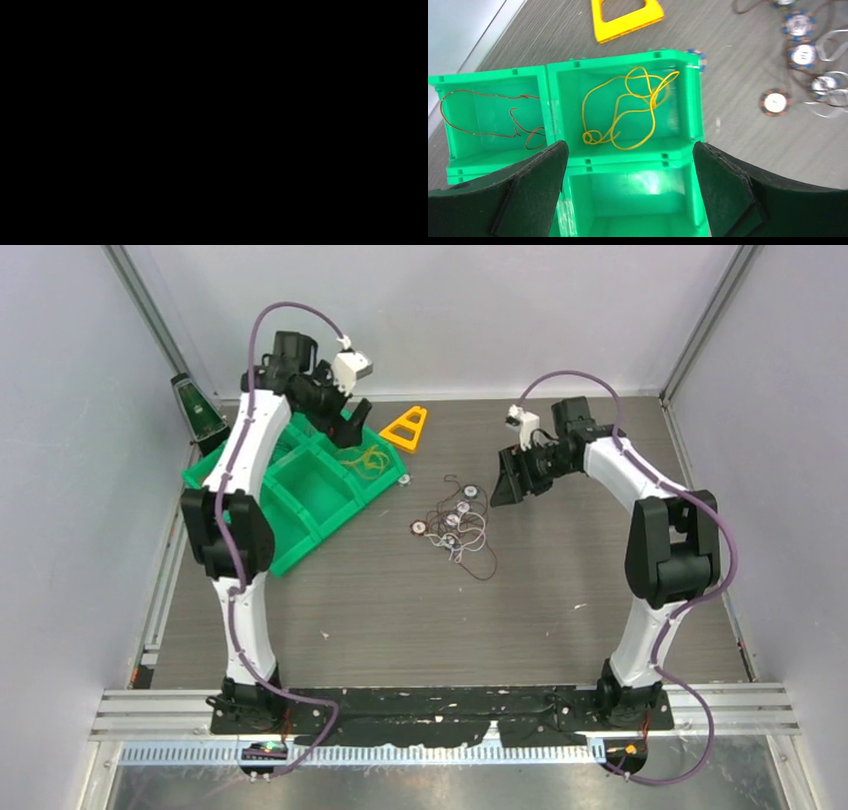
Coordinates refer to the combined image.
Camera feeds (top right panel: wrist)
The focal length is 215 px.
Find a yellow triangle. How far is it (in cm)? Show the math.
Location: (623, 29)
Edges: (593, 21), (658, 21)
Size in the image = 658 - 593 = 65 px
Actual size ~ 8.9 cm
Distance = focal length * actual size / size in the image = 215 * 8.9 / 65 = 29.4 cm
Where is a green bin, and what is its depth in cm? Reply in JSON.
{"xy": [549, 103], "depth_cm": 24.2}
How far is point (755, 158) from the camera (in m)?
0.318
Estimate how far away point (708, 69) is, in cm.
30.5
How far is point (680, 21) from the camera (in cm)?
29.8
